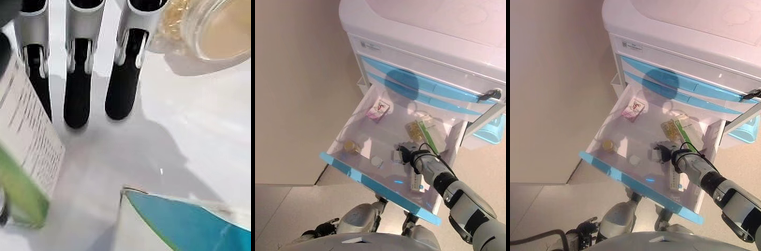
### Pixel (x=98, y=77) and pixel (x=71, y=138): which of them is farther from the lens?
pixel (x=98, y=77)

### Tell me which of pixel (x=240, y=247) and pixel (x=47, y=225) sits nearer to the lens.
pixel (x=240, y=247)

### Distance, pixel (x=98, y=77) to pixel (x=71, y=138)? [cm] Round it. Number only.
4

